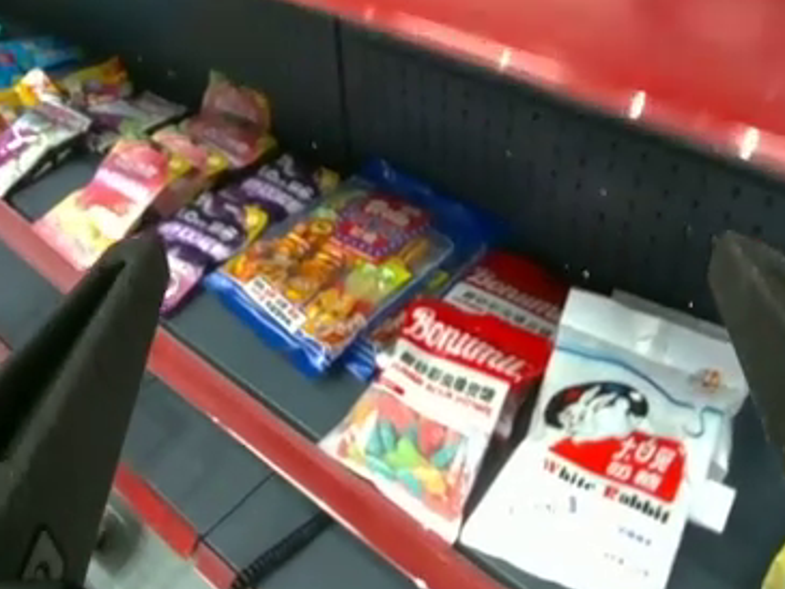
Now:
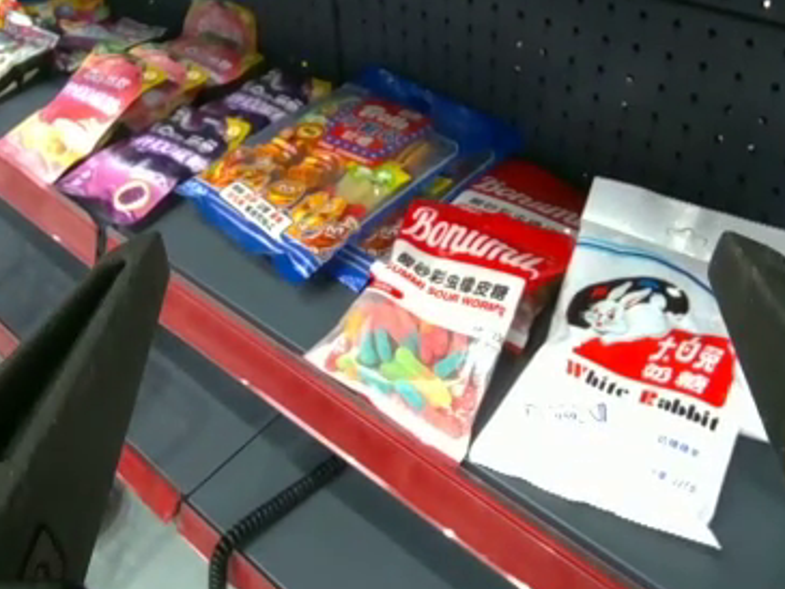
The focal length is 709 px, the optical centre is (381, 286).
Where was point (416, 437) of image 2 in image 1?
[415, 519]
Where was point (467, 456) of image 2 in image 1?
[459, 538]
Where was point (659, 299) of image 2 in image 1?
[623, 403]
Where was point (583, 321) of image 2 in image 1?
[558, 422]
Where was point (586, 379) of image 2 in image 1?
[559, 474]
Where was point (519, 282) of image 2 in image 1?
[504, 386]
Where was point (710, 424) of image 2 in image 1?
[662, 518]
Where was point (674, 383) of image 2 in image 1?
[633, 480]
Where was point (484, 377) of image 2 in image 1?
[473, 468]
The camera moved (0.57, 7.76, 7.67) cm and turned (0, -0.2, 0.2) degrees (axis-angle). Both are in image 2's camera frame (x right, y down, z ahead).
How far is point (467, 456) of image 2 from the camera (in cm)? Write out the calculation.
Same point in image 1: (459, 538)
Lens distortion: small
With the camera's turn undone = (459, 538) rotated by (0, 0.2, -0.2) degrees = (462, 538)
Parallax in y = 538 − 456 = 82 px
Pixels from centre = 538 − 286 = 252 px
Depth = (focal length × move down − pixels from centre × move ahead) / parallax = (709 × 7.76 − 252 × 7.67) / 82 = (5501.84 − 1932.84) / 82 = 3569 / 82 = 43.5 cm
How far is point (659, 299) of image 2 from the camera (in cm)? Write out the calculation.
Same point in image 1: (623, 403)
Lens distortion: small
With the camera's turn undone = (623, 403) rotated by (0, 0.2, -0.2) degrees = (626, 402)
Parallax in y = 402 − 299 = 103 px
Pixels from centre = 402 − 286 = 116 px
Depth = (focal length × move down − pixels from centre × move ahead) / parallax = (709 × 7.76 − 116 × 7.67) / 103 = (5501.84 − 889.72) / 103 = 4612.12 / 103 = 44.8 cm
